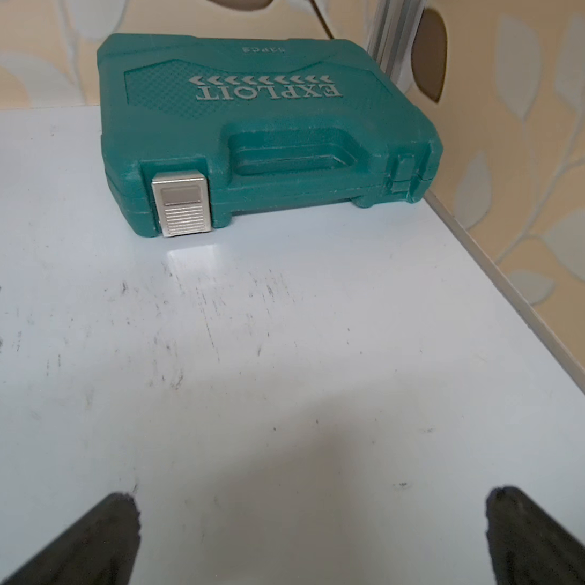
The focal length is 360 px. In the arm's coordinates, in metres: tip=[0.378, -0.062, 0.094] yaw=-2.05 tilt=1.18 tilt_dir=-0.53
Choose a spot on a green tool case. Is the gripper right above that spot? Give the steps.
Green tool case: at (263, 127)
Going straight down, the gripper lands at: (287, 564)
Gap right in the picture ≈ -0.033 m
Gap up in the picture ≈ 0.245 m
Picture right, in the arm's axes = (cos(yaw), sin(yaw)) = (cos(-2.05), sin(-2.05)) = (-0.461, -0.887)
Picture up, in the arm's axes = (-sin(yaw), cos(yaw)) = (0.887, -0.461)
Move = gap right × picture right + gap up × picture up = -0.033 × (-0.461, -0.887) + 0.245 × (0.887, -0.461) = (0.233, -0.084) m
Goal = tip + move = (0.378, -0.062) + (0.233, -0.084) = (0.611, -0.146) m
Length of the move = √(0.233² + (-0.084)²) = 0.248 m
Lined up (within 0.02 m)? 0.248 ≥ 0.02, so no
